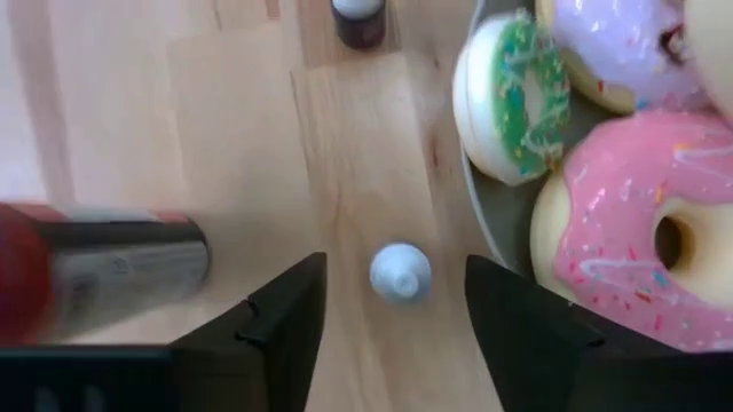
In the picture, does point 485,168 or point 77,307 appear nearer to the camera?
point 77,307

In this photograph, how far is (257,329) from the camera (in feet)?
0.205

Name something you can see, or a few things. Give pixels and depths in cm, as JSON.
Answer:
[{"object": "white-capped food coloring bottle", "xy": [400, 272], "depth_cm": 9.3}, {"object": "round plate", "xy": [494, 223], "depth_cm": 11.2}]

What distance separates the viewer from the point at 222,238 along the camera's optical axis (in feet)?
0.453

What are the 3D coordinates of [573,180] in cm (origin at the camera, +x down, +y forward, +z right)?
(-0.9, 10.9, 6.0)

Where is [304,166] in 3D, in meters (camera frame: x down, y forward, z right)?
(-0.016, 0.138, -0.024)

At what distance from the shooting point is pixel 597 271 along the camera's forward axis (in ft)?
0.330

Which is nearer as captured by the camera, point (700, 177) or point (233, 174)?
point (700, 177)

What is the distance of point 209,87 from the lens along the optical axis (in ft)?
0.462

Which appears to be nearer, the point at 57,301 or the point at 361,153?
the point at 57,301

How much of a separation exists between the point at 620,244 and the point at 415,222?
63 millimetres

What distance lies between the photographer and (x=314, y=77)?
0.458 ft

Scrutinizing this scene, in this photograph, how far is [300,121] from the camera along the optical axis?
0.139 meters

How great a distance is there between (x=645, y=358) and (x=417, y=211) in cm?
9.2

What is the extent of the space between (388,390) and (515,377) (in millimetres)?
66

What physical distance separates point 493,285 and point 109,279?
9.1 centimetres

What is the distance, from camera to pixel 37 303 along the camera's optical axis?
0.070 meters

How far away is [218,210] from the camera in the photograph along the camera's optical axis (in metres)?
0.138
